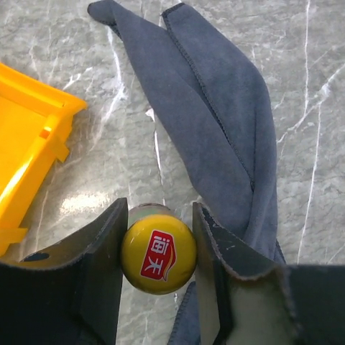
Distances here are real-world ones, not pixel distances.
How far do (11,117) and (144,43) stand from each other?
0.165m

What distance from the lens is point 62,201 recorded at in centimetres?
29.4

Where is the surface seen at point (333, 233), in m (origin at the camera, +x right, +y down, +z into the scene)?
(0.194, 0.073, 0.333)

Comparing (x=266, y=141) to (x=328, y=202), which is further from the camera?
(x=328, y=202)

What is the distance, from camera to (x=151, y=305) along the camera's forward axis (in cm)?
28.9

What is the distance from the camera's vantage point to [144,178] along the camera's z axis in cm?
31.0

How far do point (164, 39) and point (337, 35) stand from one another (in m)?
0.247

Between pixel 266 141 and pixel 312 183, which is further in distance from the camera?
pixel 312 183

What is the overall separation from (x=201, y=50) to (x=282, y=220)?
8.75 inches

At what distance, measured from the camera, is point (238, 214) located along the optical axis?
0.961ft

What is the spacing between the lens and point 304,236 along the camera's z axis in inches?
12.87

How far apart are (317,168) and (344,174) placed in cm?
3.8

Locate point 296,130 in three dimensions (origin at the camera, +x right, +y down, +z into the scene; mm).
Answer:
(155, -52, 349)

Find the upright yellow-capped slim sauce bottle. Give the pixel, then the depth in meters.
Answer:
[159, 253], 0.114 meters

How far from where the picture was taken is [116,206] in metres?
0.134

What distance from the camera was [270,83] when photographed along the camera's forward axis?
355 mm

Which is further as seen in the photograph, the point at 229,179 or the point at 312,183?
the point at 312,183

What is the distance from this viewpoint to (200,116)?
311 mm
